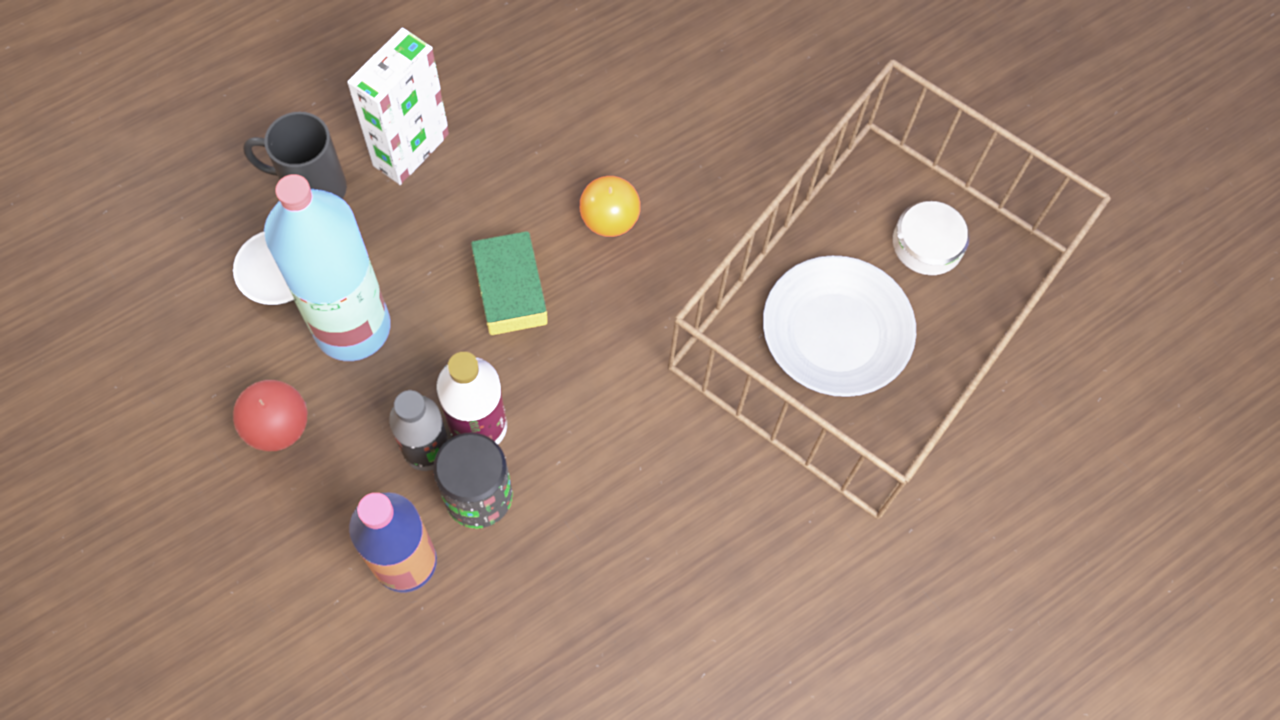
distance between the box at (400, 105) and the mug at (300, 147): 0.16 metres
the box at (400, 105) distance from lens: 1.43 metres
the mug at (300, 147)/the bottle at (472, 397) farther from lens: The mug
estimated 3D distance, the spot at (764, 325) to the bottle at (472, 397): 0.36 metres
